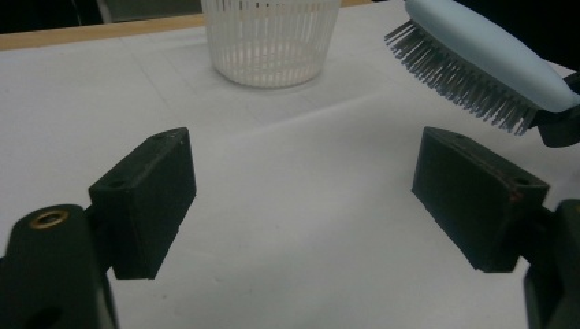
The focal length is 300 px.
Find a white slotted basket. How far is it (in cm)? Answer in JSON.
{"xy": [268, 34], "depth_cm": 25.8}
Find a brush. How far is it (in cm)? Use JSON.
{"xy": [461, 55], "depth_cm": 15.6}
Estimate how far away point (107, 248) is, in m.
0.070
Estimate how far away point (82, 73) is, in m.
0.286
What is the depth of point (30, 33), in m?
0.374
